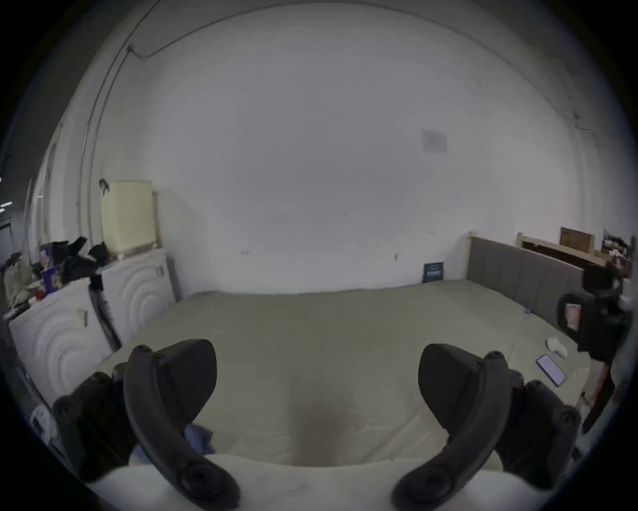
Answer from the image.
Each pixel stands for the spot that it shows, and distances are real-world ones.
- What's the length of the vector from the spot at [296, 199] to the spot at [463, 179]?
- 1.201 m
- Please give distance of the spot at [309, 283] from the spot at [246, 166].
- 0.852 m
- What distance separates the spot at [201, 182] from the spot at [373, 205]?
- 1.147 m
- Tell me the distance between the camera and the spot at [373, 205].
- 1.094 m
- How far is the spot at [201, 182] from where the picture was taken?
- 1.057 m
